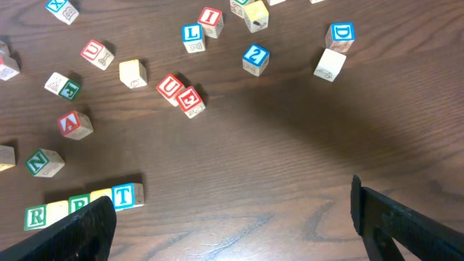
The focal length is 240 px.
With respect to the fingers, the blue-lettered cube at (192, 30) is located on the left.
To reach the pale yellow-faced cube at (133, 72), the hand has to go left.
Aligning the fingers with the blue-lettered cube at (192, 30), as seen in the wrist camera, takes a vertical move of 0.060 m up.
The lateral correction needed for the red-lettered cube at (189, 100) is to the left.
Looking down the gripper's axis, the fingertips are behind the pale yellow-faced cube at (133, 72) by 0.281 m.
